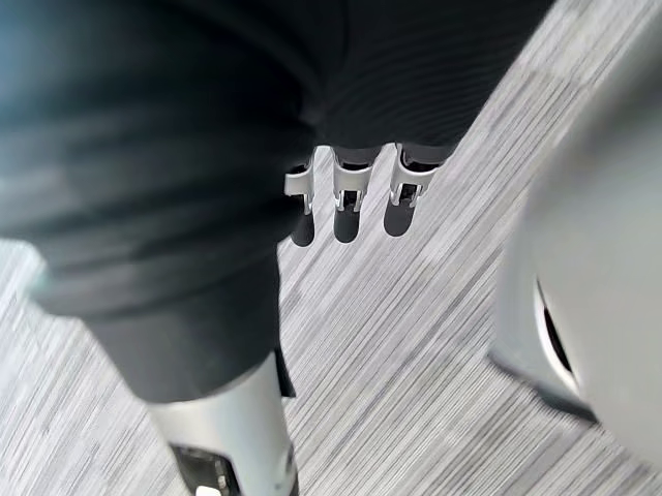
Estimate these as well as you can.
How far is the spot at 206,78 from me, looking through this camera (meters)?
0.039 m.
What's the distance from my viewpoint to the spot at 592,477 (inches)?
16.0 in.
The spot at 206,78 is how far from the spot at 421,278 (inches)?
20.8 in.
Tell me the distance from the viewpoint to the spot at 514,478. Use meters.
0.446 m.
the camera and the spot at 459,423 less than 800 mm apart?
Yes.
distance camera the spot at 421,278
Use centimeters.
53.3 cm.
